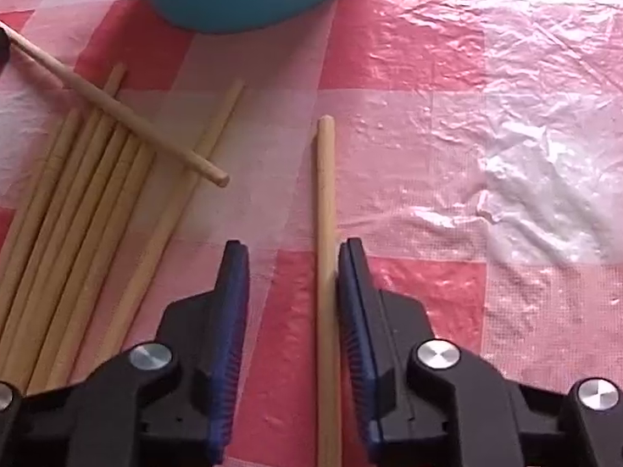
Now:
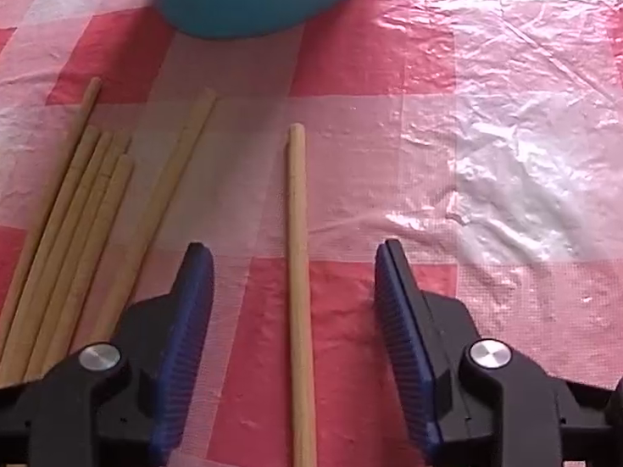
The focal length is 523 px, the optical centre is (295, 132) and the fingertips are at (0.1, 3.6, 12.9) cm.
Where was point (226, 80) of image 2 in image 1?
[252, 70]
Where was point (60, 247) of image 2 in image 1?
[76, 234]
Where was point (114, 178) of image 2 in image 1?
[135, 165]
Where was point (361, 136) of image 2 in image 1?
[393, 131]
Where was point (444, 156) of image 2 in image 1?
[475, 154]
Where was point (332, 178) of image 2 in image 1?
[364, 172]
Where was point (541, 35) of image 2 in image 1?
[570, 37]
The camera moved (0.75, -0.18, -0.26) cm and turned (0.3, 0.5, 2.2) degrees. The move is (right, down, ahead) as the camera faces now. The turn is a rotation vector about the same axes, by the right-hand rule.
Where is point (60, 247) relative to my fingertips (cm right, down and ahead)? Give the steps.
In image 1: (76, 234)
Lens distortion: too large to triangulate
Depth ≈ 15.4 cm
Right of the camera ≈ -7.6 cm
Down from the camera ≈ 3.8 cm
From the fingertips = (right, down, depth) - fingertips = (-7.6, 3.8, 15.4) - (0.1, 3.6, 12.9) = (-7.7, 0.2, 2.5) cm
Between the fingers? no
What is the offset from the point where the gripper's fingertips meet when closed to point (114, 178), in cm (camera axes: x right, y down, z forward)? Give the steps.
In image 1: (135, 165)
Lens distortion: too large to triangulate
Depth ≈ 16.8 cm
Right of the camera ≈ -6.1 cm
Down from the camera ≈ 1.6 cm
From the fingertips = (right, down, depth) - fingertips = (-6.1, 1.6, 16.8) - (0.1, 3.6, 12.9) = (-6.2, -2.0, 3.9) cm
Between the fingers? no
